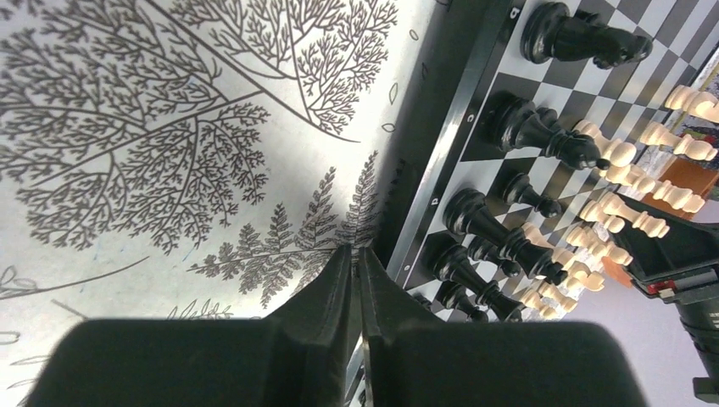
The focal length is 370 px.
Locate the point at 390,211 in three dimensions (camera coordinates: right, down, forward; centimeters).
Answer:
(1.2, 0.2, 15.0)

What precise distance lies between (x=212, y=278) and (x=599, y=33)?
142mm

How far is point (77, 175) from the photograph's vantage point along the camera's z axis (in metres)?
0.077

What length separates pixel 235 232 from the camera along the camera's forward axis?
4.38 inches

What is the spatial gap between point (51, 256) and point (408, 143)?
0.108m

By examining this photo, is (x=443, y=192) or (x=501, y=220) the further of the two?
(x=501, y=220)

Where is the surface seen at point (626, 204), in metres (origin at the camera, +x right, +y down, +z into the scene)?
(0.230, -0.002, 0.313)

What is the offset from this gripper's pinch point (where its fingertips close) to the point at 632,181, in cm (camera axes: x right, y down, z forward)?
(19.7, -3.7, 11.0)

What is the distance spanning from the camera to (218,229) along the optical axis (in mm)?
107

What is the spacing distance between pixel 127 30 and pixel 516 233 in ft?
0.489

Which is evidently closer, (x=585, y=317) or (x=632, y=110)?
(x=632, y=110)

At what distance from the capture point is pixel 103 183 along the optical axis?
8.1 centimetres

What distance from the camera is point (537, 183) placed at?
190 millimetres

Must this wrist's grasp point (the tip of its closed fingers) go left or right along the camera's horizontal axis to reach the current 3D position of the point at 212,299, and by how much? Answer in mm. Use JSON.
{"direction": "left", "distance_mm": 48}

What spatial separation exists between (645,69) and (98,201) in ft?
0.828

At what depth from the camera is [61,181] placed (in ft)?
0.249

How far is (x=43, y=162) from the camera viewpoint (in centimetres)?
7.2

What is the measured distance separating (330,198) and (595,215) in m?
0.237

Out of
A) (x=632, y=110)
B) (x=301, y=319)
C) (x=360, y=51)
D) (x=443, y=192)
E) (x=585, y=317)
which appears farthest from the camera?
(x=585, y=317)

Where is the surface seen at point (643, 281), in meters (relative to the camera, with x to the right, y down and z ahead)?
(0.245, 0.064, 0.312)

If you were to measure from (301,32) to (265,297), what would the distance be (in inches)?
3.65

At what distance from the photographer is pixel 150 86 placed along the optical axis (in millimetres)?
76

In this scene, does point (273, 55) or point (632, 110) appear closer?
point (273, 55)

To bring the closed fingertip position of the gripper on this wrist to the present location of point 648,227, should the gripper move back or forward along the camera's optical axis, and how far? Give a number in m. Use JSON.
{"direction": "forward", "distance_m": 0.130}

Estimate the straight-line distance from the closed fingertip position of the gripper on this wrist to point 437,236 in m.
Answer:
0.035

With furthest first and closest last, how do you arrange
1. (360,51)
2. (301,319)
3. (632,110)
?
1. (632,110)
2. (360,51)
3. (301,319)

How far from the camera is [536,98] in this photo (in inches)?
5.58
